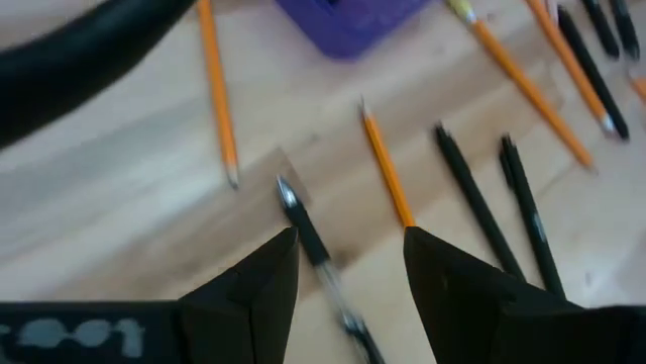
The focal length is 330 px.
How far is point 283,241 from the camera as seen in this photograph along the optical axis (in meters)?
0.093

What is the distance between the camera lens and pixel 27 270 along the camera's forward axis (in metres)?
0.145

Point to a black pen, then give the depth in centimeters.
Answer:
(305, 235), 18.5 centimeters

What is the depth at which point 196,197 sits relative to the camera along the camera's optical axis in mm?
175

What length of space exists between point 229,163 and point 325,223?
2.58 inches

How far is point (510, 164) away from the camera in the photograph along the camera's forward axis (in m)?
0.250

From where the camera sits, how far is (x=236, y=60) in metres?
0.199

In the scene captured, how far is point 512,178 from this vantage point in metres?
0.249

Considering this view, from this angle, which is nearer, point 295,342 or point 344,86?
point 295,342

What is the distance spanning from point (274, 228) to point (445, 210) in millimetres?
119

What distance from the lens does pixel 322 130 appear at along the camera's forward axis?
208 millimetres

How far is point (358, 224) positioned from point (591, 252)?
0.208 meters

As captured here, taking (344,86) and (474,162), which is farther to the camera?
(474,162)

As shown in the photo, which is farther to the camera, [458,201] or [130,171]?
[458,201]

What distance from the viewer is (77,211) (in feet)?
0.511

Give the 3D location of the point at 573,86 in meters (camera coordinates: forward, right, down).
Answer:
(0.303, 0.233, -0.092)

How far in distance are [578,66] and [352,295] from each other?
310mm

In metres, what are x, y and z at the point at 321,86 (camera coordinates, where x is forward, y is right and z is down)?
(0.215, -0.002, -0.065)
